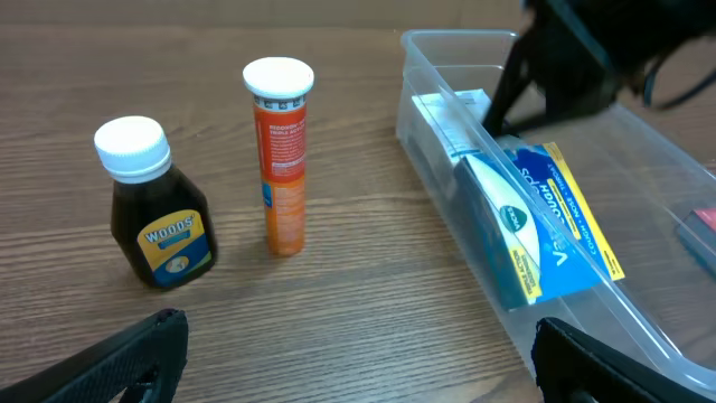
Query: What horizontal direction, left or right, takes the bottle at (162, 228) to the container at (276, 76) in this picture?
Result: right
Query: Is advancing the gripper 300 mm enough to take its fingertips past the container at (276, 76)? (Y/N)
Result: Y
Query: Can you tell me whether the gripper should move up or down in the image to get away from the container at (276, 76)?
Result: down
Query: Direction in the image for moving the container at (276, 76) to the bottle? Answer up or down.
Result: down
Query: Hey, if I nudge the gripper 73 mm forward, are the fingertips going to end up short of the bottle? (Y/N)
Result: Y
